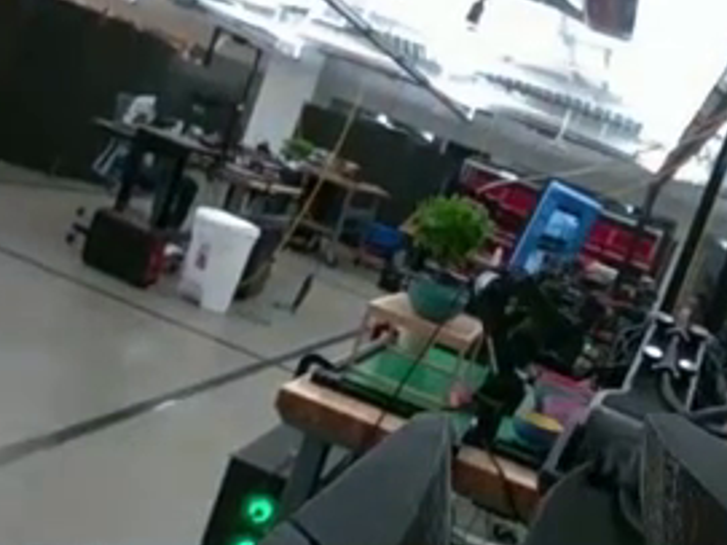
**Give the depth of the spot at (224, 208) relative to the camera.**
Depth: 607.9 cm.

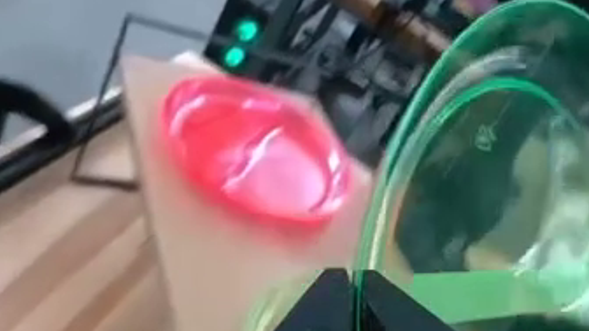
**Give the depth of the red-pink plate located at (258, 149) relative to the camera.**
Depth: 44.2 cm.

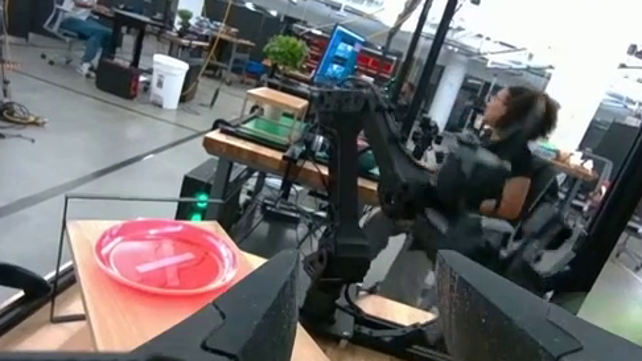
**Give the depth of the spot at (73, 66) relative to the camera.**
Depth: 575.7 cm.

